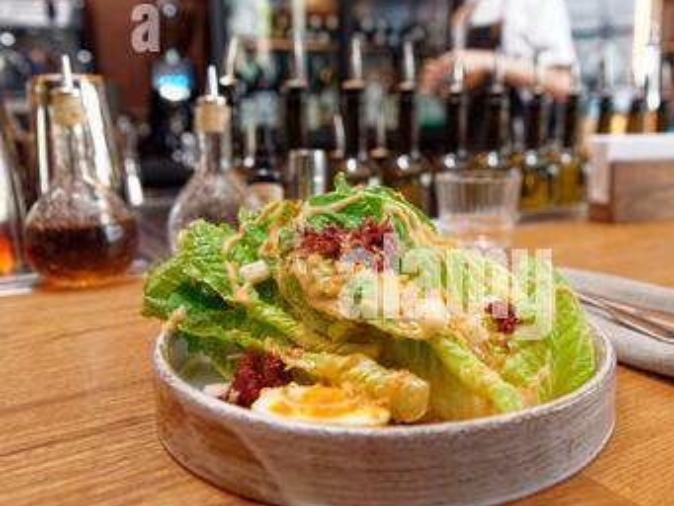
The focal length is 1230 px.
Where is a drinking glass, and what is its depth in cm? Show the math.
Pixel: (479, 206)
Endpoints: (435, 190), (514, 220)
Span in pixels = √((514 - 435)² + (220 - 190)²) = 85 px
Real span ≈ 7.3 cm
Distance = focal length · real span / span in pixels = 1230 · 7.3 / 85 = 105.6 cm
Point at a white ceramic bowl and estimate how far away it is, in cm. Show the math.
Pixel: (380, 451)
Endpoints: (159, 435), (597, 451)
Span in pixels = √((597 - 159)² + (451 - 435)²) = 438 px
Real span ≈ 20.9 cm
Distance = focal length · real span / span in pixels = 1230 · 20.9 / 438 = 58.7 cm
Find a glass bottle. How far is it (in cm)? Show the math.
Pixel: (78, 206)
Endpoints: (64, 58), (85, 285)
Span in pixels = √((85 - 64)² + (285 - 58)²) = 228 px
Real span ≈ 16.8 cm
Distance = focal length · real span / span in pixels = 1230 · 16.8 / 228 = 90.6 cm
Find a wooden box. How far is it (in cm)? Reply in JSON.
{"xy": [643, 190], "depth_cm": 125.7}
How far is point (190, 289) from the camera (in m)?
0.671
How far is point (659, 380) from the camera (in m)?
0.736
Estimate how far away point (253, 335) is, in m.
0.653
